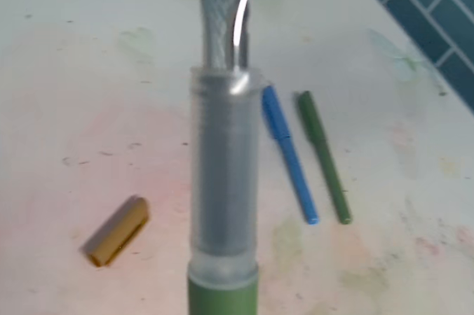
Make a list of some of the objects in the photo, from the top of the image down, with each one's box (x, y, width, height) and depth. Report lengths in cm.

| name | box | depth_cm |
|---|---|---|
| blue pen | [262, 85, 56, 140] | 43.9 |
| dark green pen | [296, 92, 55, 132] | 46.1 |

